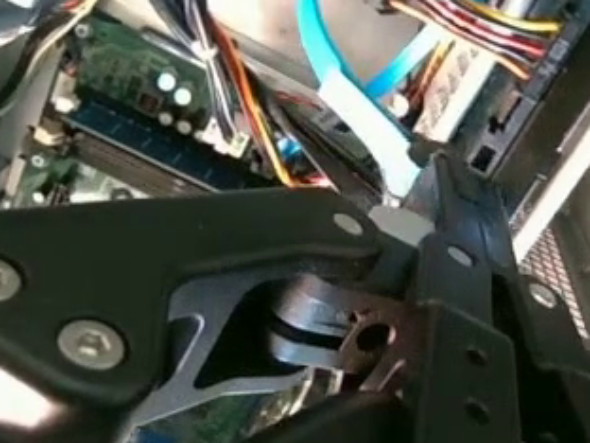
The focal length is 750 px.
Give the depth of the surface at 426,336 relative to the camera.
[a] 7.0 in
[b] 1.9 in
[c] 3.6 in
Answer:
c
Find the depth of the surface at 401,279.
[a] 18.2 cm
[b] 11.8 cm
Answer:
b
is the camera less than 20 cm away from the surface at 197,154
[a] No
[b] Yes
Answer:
a
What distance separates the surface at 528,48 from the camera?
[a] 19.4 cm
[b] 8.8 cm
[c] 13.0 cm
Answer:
a
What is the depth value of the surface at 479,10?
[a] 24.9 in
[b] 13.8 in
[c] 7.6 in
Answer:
c
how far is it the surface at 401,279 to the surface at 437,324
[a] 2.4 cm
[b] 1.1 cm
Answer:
a
